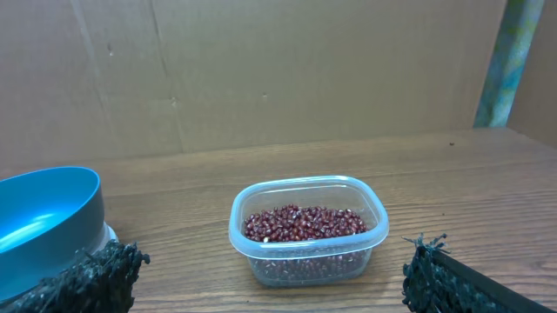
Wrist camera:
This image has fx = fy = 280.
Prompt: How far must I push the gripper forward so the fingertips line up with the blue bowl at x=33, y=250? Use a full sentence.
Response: Looking down the gripper's axis, the fingertips are behind the blue bowl by 11.2 centimetres.

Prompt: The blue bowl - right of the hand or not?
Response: No.

